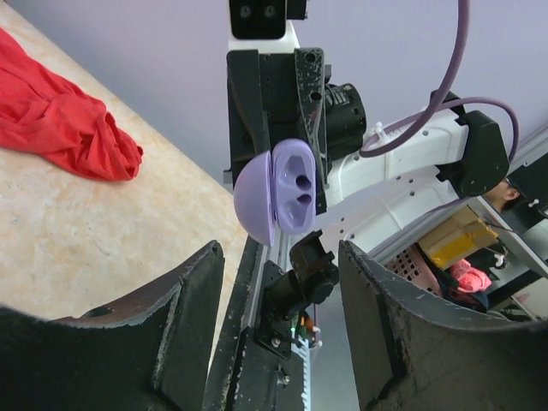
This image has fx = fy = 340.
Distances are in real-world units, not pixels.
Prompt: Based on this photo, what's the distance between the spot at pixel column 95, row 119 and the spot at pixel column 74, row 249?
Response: 21.1 cm

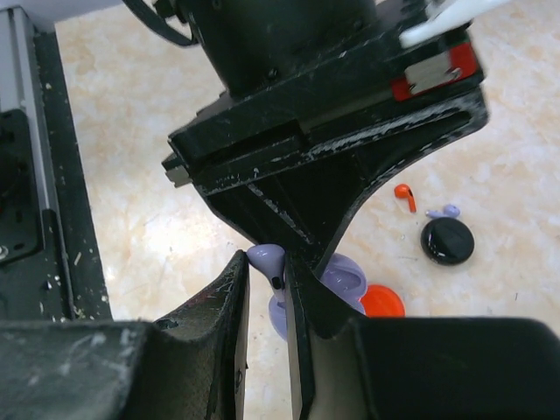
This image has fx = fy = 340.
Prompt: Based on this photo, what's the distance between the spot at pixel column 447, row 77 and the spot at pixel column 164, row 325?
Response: 8.6 cm

